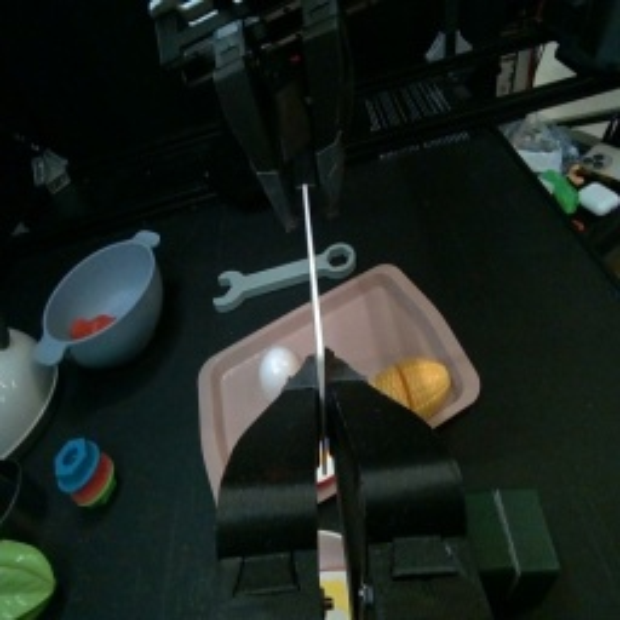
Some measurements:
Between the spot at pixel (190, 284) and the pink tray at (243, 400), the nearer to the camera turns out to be the pink tray at (243, 400).
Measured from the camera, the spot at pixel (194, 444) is 34.3 cm away.
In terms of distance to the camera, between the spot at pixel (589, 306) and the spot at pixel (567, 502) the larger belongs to the spot at pixel (589, 306).
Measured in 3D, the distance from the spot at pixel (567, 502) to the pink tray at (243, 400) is 26.4 cm.
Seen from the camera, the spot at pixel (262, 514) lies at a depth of 7.0 cm.
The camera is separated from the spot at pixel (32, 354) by 38.1 cm.
